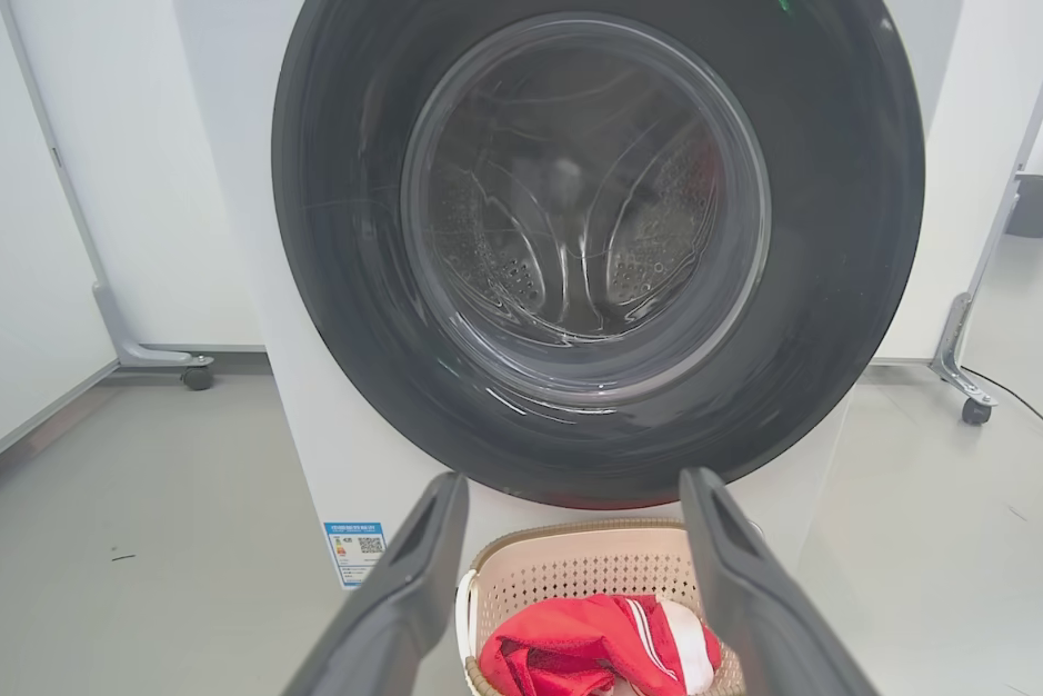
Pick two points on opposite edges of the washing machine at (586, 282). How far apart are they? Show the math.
True span ≈ 51.2 cm
Endpoints: (248, 282), (905, 282)
Span in pixels = 905 - 248 = 657 px
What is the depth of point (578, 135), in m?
0.458
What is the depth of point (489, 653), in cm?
42.2
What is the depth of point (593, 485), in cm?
50.6
